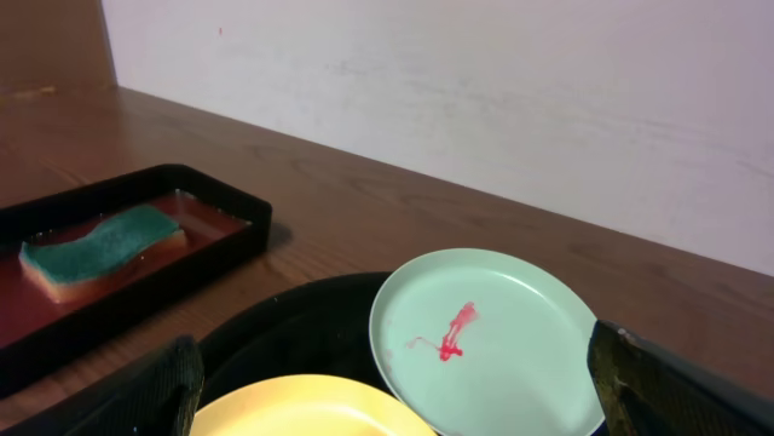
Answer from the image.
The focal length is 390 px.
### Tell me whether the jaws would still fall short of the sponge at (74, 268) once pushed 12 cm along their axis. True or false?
true

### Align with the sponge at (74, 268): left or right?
left

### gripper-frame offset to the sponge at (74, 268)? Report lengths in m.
left 0.258 m, down 0.102 m and forward 0.202 m

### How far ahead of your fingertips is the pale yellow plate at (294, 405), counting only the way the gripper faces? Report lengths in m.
about 0.108 m

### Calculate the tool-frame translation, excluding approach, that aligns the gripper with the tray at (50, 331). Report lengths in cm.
left 21.9 cm and down 10.3 cm

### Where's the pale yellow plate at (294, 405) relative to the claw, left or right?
left

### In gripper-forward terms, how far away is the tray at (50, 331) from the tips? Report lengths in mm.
about 126 mm

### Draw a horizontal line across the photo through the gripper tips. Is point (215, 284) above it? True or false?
true

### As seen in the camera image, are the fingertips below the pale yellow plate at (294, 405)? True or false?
false

